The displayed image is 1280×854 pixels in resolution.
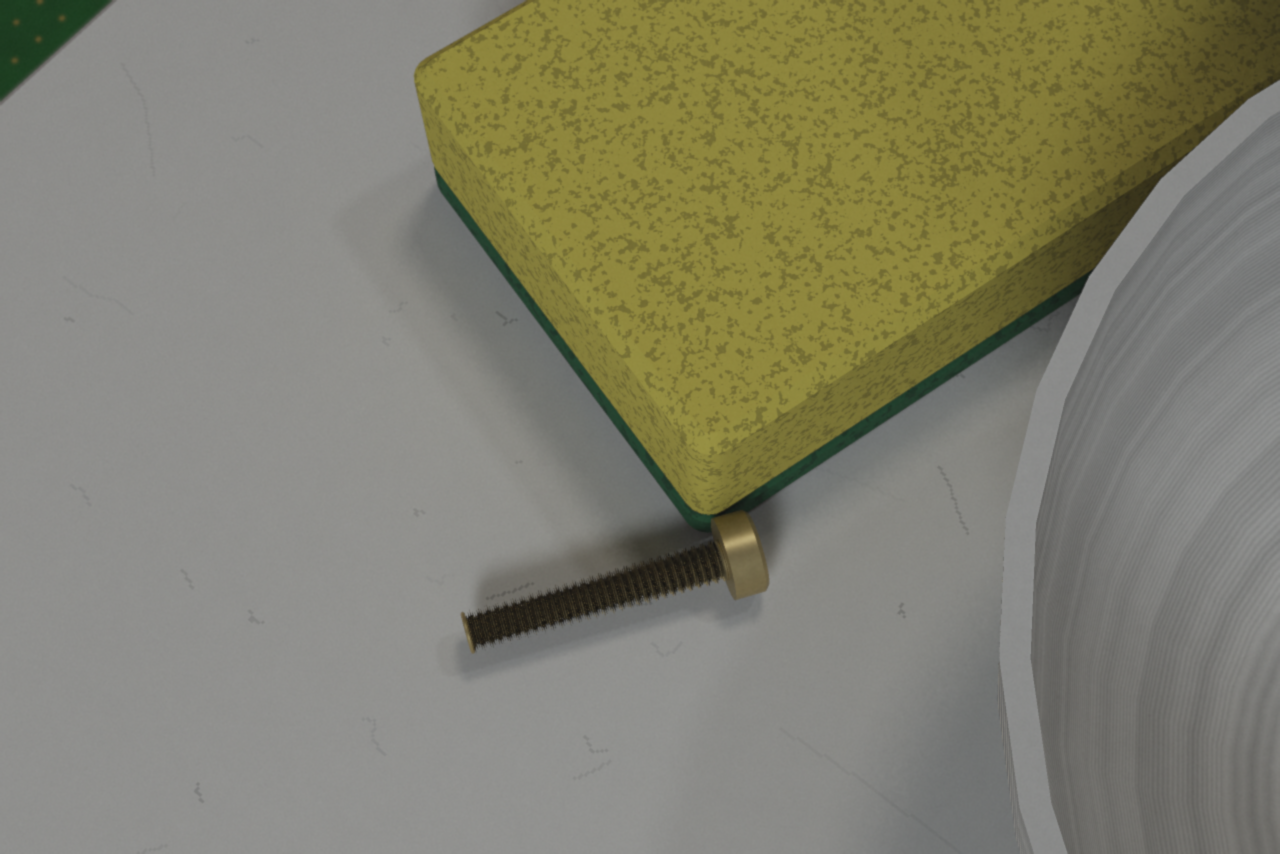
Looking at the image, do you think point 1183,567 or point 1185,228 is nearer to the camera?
point 1185,228

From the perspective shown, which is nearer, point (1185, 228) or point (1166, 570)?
point (1185, 228)

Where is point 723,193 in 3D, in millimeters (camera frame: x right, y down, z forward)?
(11, -31, 255)

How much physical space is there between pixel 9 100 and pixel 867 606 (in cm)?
15.2

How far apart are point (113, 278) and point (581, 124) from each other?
77mm

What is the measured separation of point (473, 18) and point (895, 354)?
95mm

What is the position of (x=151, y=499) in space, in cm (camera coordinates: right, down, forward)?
(-6.8, 1.0, 27.3)

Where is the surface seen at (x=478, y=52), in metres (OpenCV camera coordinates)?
(-0.022, -0.051, 0.265)

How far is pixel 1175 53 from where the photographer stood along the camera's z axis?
26.3cm

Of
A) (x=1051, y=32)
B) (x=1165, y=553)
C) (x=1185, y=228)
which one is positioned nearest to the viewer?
(x=1185, y=228)

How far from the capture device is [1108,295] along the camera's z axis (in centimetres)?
20.4

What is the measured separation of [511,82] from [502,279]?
34 mm

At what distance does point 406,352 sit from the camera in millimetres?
281

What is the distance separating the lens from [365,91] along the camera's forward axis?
0.982 ft

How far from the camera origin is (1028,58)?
26.3 centimetres

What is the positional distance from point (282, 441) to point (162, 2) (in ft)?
0.259

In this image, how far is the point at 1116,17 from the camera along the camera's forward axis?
26.5cm

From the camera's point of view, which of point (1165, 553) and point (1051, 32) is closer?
point (1165, 553)

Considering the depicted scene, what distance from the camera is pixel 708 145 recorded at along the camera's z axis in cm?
25.8

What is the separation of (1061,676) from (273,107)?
0.494 feet

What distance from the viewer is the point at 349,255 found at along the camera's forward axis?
28.8 centimetres

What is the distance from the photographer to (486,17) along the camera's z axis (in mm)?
304

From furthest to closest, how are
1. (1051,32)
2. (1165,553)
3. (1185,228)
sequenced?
(1051,32) → (1165,553) → (1185,228)
